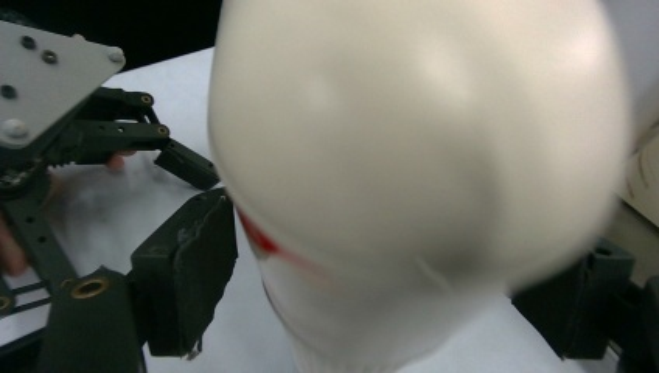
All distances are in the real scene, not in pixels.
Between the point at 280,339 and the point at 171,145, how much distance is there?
13.7cm

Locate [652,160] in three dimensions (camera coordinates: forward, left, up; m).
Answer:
(0.137, -0.131, 0.010)

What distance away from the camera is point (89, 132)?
0.600 ft

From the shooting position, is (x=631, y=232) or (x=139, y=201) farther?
(x=139, y=201)

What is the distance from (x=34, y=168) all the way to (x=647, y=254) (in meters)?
0.277

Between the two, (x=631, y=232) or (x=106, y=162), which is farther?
(x=106, y=162)

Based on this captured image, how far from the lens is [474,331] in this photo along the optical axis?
18.6 cm

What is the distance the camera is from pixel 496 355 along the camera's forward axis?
179 millimetres

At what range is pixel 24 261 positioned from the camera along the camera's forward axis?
5.88 inches

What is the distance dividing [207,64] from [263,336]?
265mm

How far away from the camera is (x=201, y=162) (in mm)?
224

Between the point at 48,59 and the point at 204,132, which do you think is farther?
the point at 204,132

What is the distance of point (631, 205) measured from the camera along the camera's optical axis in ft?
0.474

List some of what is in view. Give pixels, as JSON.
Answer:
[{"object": "bottle", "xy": [412, 156]}]

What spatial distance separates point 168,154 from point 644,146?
248mm

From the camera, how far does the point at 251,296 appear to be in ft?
0.650

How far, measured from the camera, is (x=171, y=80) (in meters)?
0.317

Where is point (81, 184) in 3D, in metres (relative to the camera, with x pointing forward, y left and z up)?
(0.245, 0.181, 0.001)
